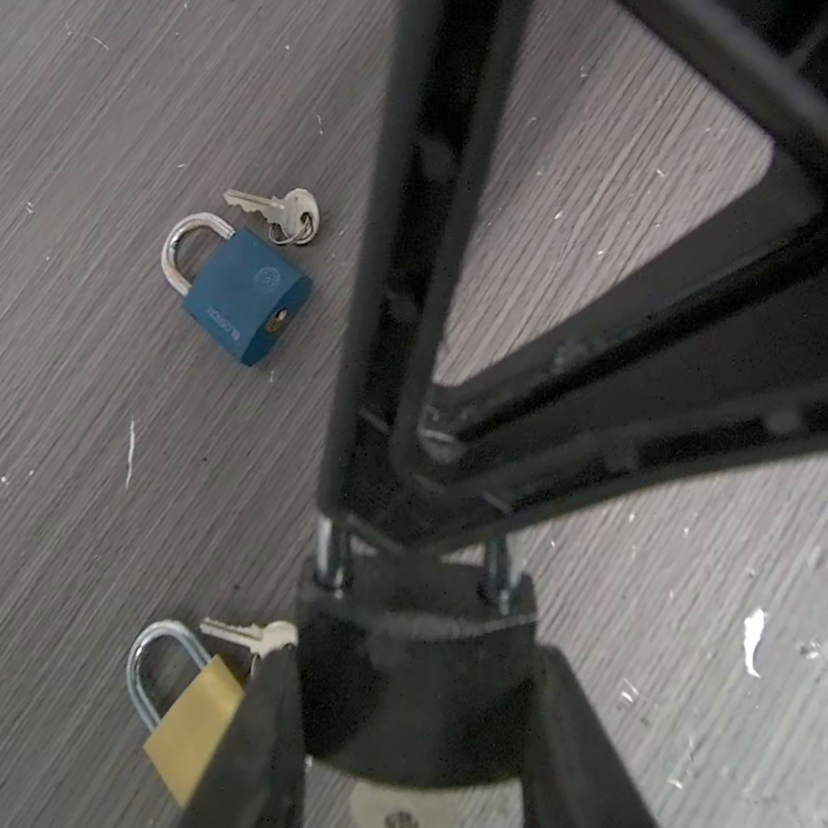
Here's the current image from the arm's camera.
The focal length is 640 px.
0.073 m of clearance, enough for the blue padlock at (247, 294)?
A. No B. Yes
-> B.
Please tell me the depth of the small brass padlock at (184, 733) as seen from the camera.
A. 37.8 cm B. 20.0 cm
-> B.
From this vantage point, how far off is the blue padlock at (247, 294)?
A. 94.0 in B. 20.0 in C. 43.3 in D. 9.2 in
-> D.
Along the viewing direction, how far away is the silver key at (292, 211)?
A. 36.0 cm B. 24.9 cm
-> B.
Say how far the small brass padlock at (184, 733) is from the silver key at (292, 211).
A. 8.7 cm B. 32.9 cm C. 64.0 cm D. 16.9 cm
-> D.
